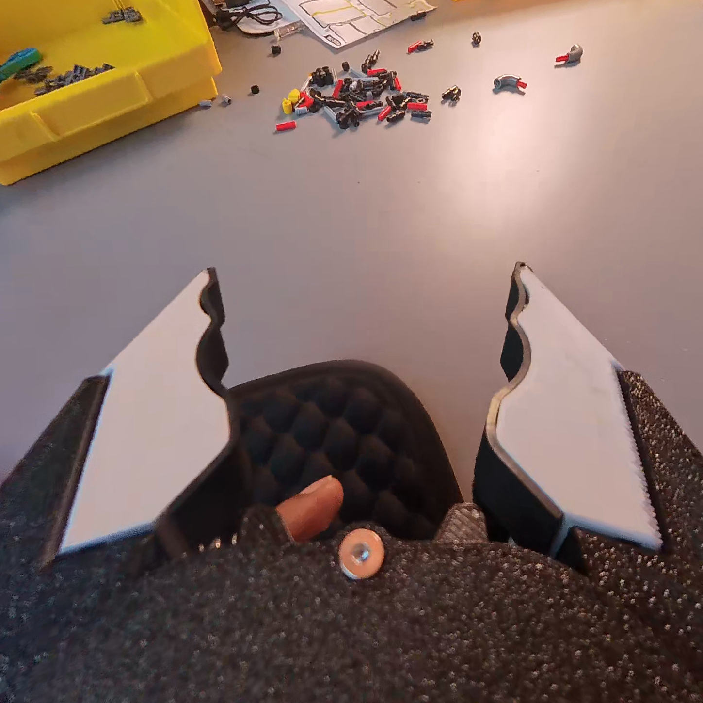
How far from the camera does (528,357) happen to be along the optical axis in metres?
0.092

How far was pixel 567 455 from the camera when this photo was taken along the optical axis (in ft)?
0.230

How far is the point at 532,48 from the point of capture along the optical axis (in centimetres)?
31.6

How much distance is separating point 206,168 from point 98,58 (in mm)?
255

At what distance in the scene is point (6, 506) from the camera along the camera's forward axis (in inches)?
2.67

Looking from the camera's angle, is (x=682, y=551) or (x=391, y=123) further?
(x=391, y=123)

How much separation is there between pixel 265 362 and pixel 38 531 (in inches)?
5.94

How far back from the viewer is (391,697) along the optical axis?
0.147 ft

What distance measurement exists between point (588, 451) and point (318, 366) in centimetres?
13.4

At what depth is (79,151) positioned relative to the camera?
318 mm

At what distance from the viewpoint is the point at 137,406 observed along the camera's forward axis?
8.2 centimetres

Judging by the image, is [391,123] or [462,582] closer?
[462,582]

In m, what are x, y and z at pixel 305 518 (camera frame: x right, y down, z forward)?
(-0.016, 0.058, 0.149)

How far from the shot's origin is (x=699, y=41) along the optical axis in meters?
0.289

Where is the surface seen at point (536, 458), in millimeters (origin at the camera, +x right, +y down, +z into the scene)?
(33, 19, 70)

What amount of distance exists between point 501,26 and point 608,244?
0.931 feet

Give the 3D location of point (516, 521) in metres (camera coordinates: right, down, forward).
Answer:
(0.030, 0.030, 0.073)

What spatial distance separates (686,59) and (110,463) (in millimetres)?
460

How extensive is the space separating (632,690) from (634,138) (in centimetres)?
32.6

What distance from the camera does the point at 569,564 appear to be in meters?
0.064
